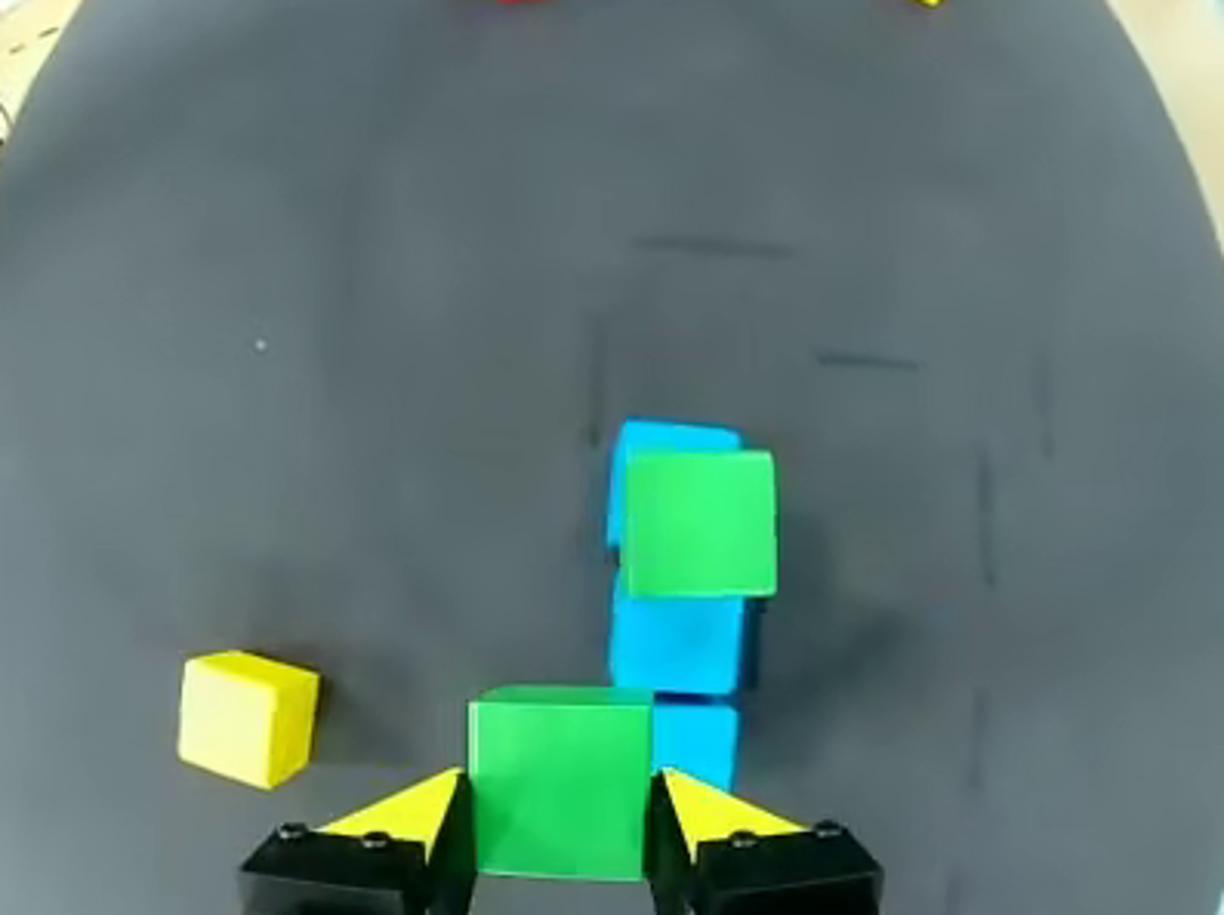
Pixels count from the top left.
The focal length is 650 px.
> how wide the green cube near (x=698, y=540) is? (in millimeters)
31 millimeters.
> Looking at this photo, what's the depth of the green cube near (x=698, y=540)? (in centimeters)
12.7 centimeters.
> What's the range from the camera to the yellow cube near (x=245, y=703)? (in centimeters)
15.2 centimeters.
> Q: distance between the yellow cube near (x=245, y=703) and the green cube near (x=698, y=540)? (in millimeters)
122 millimeters.
